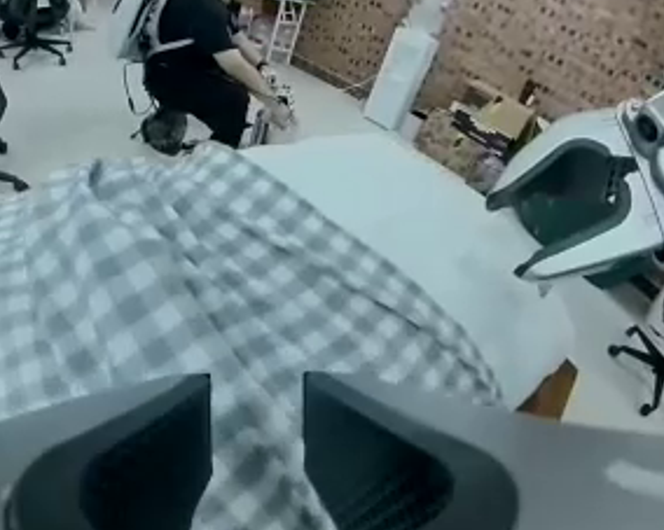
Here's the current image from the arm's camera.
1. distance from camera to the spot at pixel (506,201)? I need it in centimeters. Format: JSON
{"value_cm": 25.4}
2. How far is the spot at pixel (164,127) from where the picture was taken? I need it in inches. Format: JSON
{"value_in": 61.1}
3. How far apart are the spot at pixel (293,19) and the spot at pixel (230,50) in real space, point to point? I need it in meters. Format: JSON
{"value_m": 2.353}
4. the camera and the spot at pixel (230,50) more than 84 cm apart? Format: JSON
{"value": true}
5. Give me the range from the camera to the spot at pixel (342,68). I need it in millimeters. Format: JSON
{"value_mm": 3098}
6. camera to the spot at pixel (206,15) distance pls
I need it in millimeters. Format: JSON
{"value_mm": 1114}
